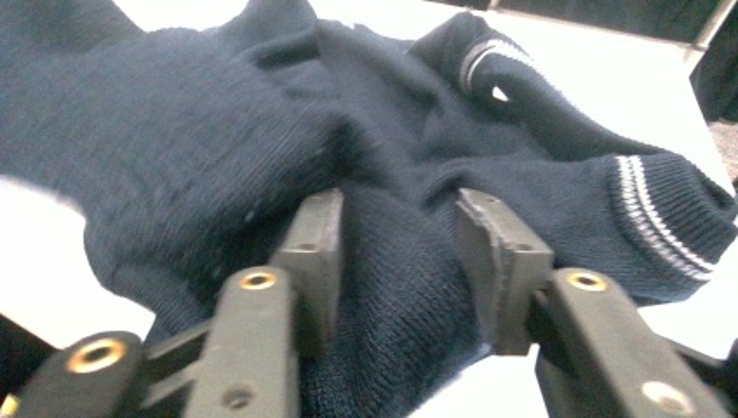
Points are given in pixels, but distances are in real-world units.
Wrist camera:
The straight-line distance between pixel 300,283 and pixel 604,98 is 33.1cm.
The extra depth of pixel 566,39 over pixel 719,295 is 23.7cm.
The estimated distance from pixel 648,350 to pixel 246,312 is 6.0cm.
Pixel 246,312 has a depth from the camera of 6.2cm.
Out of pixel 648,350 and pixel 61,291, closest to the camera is pixel 648,350.
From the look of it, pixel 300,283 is 7.5cm from the camera.
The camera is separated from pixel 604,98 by 30.9cm.
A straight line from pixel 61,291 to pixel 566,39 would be 48.2cm long.
